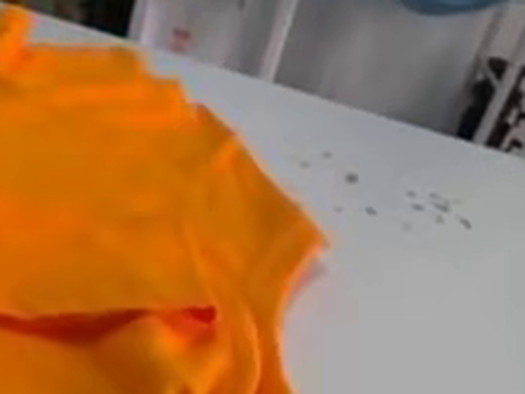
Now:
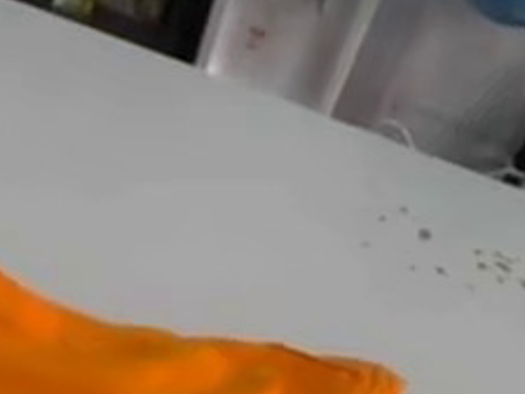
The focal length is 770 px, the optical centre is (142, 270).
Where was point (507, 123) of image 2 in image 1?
[438, 112]
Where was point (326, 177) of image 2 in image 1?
[242, 126]
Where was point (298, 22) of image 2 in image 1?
[222, 20]
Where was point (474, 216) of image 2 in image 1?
[406, 161]
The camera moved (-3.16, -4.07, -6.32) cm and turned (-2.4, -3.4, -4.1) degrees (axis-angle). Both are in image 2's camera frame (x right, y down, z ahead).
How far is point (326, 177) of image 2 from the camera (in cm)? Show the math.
Match in image 1: (242, 126)
Lens distortion: small
Without the rotation = (242, 126) rotated by (2.4, 3.4, 4.1) degrees = (301, 100)
Shift in y = 100 - 177 = -77 px
Pixels from centre = 100 - 270 = -170 px
Depth = (focal length · move down - pixels from centre · move ahead) / shift = (770 · (-4.07) - (-170) · (-6.32)) / (-77) = (-3133.9 - 1074.4) / (-77) = -4208.3 / (-77) = 54.7 cm
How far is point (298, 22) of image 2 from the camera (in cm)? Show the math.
Match in image 1: (222, 20)
Lens distortion: small
Without the rotation = (222, 20) rotated by (2.4, 3.4, 4.1) degrees = (289, -10)
Shift in y = -10 - 22 = -32 px
Pixels from centre = -10 - 270 = -280 px
Depth = (focal length · move down - pixels from centre · move ahead) / shift = (770 · (-4.07) - (-280) · (-6.32)) / (-32) = (-3133.9 - 1769.6) / (-32) = -4903.5 / (-32) = 153.2 cm
